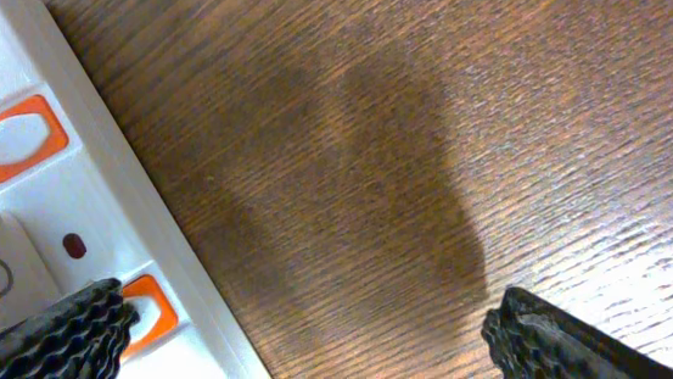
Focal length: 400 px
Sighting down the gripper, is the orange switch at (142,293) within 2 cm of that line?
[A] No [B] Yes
[A]
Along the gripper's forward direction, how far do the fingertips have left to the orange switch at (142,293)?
0.5 cm.
